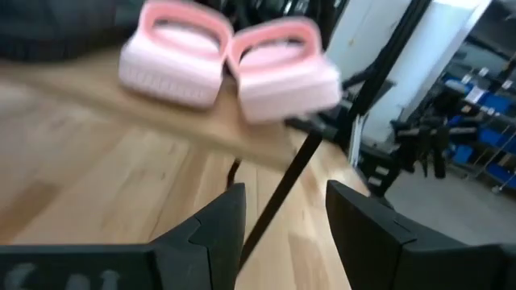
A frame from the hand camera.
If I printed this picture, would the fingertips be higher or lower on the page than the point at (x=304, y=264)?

Higher

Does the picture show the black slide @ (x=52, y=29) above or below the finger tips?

Above

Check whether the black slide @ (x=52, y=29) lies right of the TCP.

Nope

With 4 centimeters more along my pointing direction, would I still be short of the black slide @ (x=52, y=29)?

Yep

